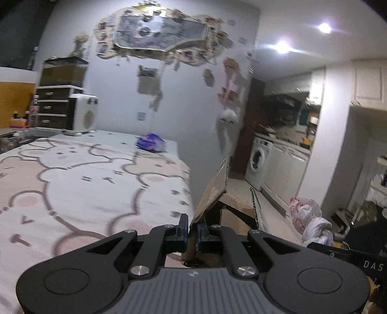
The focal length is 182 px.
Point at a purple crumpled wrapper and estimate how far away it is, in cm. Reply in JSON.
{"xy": [151, 142], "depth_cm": 78.1}
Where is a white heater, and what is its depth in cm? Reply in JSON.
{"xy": [83, 115], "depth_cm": 82.5}
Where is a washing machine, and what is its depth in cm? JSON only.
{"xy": [259, 162], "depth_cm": 291.1}
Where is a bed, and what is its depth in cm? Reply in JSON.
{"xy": [84, 181], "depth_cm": 38.3}
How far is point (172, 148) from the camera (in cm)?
93.0
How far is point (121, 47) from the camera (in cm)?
92.5
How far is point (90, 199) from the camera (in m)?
0.318
